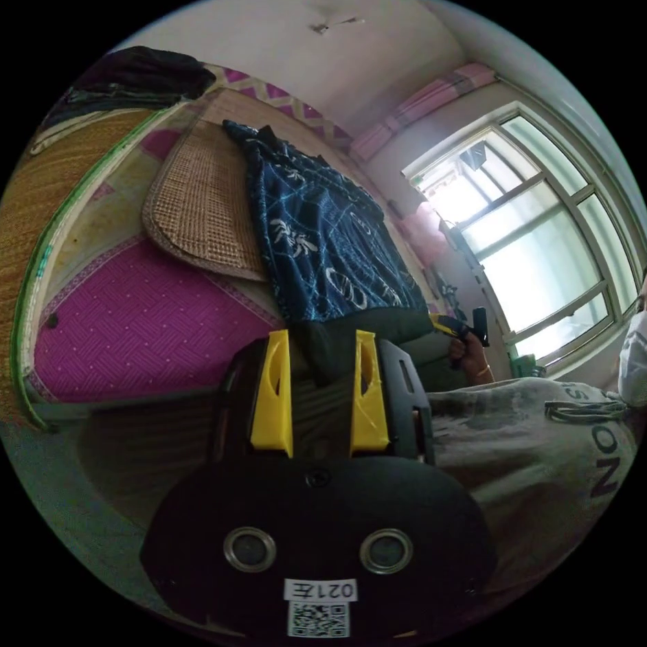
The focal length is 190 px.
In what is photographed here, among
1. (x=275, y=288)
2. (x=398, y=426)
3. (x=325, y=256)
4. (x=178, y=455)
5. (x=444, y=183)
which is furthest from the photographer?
(x=444, y=183)

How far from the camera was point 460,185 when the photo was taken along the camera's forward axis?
1.217 m

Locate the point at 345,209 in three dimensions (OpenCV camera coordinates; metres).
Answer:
(0.060, -0.309, 0.476)

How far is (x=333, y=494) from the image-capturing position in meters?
0.040

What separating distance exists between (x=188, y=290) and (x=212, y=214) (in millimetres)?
105

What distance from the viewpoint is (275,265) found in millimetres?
211

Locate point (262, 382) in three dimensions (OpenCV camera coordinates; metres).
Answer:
(-0.028, 0.026, 0.083)

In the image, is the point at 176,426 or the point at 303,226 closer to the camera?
the point at 176,426

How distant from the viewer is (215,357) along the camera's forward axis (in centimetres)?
14.9

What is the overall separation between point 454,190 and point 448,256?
72.3cm

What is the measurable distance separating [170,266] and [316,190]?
384 millimetres

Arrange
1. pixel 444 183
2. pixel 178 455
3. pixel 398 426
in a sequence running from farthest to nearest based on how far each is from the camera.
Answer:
pixel 444 183 > pixel 178 455 > pixel 398 426

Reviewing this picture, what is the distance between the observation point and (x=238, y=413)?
0.069 metres

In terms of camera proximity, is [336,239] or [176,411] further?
[336,239]

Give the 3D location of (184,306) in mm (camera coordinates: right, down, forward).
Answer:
(-121, -16, 144)

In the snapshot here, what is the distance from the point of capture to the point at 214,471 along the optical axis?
4.4 centimetres

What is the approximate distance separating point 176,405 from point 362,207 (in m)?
0.685

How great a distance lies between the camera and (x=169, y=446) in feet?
0.302

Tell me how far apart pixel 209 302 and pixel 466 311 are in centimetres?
156.7

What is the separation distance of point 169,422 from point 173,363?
1.77 inches

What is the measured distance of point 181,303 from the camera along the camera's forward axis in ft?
0.470

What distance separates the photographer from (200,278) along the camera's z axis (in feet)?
0.533

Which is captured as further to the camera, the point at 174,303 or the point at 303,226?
the point at 303,226
